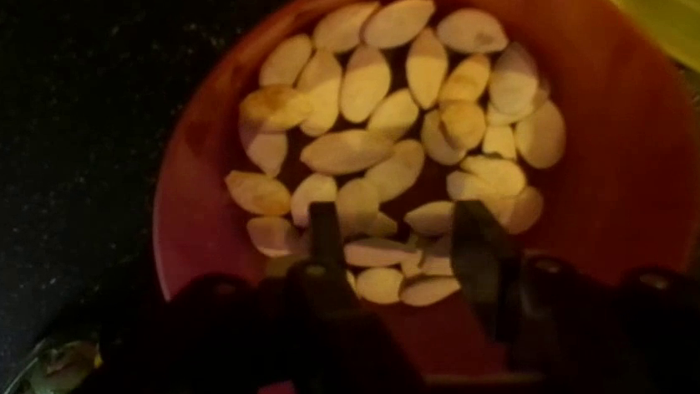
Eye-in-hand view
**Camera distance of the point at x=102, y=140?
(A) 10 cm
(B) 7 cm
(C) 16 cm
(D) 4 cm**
C

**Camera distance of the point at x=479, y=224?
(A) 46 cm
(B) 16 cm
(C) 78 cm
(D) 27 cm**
B

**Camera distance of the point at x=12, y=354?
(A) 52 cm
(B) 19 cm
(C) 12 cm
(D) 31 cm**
B

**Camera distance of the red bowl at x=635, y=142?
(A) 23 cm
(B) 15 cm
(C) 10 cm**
B

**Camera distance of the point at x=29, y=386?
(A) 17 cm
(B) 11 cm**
A

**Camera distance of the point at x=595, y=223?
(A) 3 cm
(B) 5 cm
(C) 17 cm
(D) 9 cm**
C

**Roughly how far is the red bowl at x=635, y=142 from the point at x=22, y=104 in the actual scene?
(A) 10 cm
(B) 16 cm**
B

